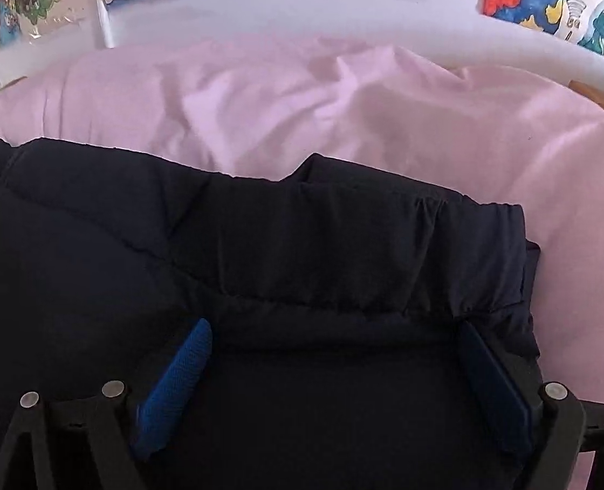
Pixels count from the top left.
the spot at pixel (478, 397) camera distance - 8.3 centimetres.
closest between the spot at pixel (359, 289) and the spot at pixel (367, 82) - The spot at pixel (359, 289).
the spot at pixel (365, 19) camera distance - 31.8 centimetres.
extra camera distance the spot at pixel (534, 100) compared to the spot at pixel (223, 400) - 8.2 centimetres.
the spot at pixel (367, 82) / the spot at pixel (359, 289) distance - 21.3 centimetres.
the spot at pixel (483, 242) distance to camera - 9.4 centimetres.
